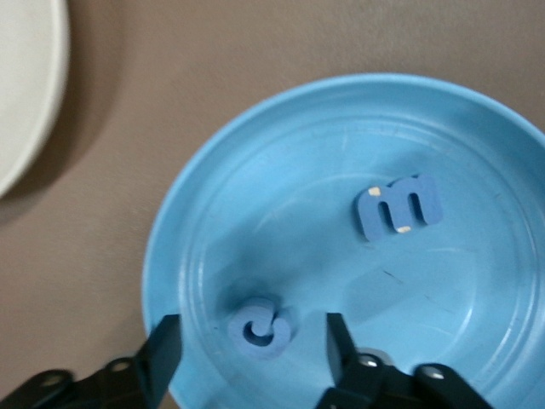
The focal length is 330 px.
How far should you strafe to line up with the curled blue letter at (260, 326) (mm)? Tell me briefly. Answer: 4 mm to the right, roughly.
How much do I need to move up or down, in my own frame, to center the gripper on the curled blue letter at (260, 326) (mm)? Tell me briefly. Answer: Shift 1 mm down to line up.
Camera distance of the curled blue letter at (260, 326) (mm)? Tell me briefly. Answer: The depth is 165 mm.
